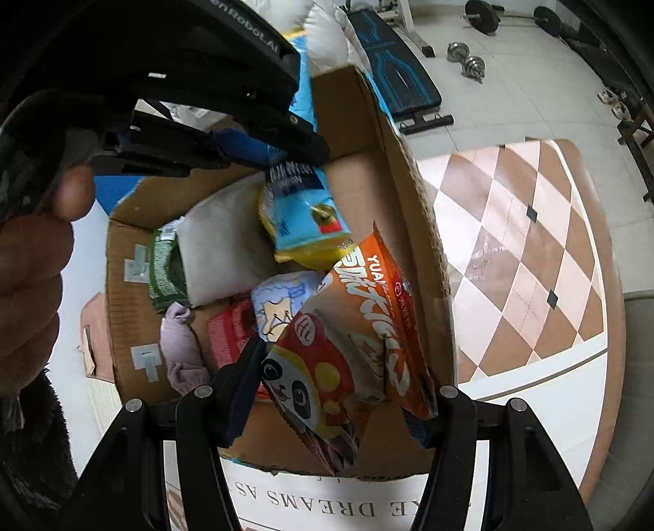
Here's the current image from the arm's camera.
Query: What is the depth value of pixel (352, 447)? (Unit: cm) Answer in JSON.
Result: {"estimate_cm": 9.3}
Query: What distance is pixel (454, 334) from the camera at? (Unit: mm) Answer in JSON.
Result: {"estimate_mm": 99}
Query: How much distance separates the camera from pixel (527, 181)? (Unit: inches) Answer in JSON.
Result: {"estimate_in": 6.9}
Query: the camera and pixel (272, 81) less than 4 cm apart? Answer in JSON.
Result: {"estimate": false}
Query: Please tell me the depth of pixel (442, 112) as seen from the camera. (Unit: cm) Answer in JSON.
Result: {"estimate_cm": 88.9}
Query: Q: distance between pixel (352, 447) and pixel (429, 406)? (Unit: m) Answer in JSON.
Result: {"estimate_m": 0.048}
